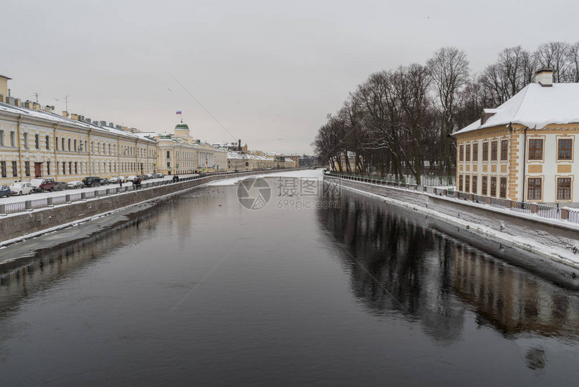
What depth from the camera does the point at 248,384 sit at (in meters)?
8.76

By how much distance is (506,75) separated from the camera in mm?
60000

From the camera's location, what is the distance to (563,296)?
1470 cm

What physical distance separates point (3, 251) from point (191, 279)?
37.4 feet

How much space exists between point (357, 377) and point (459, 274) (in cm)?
1053

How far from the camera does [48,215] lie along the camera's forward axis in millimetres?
27000

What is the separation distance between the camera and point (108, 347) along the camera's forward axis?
34.2 ft

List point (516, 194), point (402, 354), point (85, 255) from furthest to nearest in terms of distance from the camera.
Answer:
point (516, 194), point (85, 255), point (402, 354)

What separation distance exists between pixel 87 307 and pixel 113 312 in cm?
120

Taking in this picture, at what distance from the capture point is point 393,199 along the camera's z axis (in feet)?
170

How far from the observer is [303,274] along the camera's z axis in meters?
17.4

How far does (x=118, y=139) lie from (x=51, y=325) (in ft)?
233

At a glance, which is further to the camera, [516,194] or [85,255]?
[516,194]

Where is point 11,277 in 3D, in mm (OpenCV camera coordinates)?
(-11285, 3398, 16688)

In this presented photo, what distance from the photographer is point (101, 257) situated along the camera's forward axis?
20.8 metres

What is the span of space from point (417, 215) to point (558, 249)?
17836mm

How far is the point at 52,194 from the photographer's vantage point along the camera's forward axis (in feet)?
133

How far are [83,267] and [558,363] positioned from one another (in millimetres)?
18140

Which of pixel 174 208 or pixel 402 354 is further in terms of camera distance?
pixel 174 208

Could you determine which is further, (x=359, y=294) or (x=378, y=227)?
(x=378, y=227)

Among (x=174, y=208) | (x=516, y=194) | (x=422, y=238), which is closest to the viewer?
(x=422, y=238)

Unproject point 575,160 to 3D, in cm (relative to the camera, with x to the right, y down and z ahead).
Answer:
(2122, -247, 3050)

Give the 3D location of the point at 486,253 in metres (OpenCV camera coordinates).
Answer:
(10.42, 3.19, 21.78)
